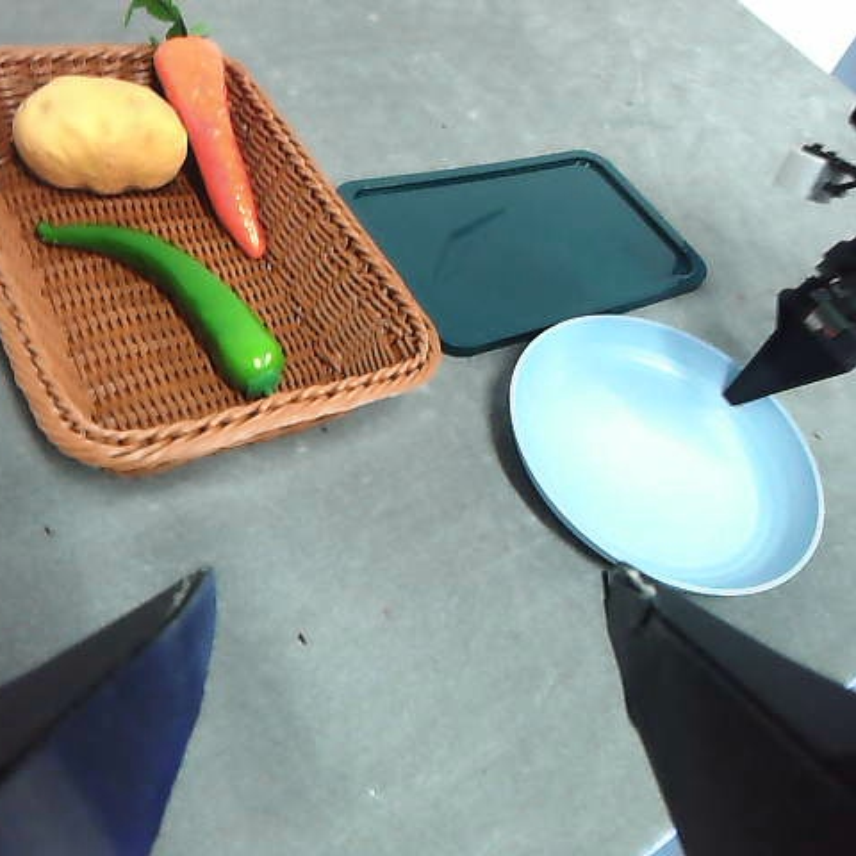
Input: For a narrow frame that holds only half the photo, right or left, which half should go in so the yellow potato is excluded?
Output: Right
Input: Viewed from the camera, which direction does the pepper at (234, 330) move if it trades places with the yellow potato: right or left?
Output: Left
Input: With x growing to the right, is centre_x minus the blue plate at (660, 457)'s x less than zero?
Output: Yes
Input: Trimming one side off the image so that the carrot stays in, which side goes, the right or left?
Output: Right
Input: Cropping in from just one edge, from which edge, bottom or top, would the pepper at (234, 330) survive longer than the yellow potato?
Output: Top
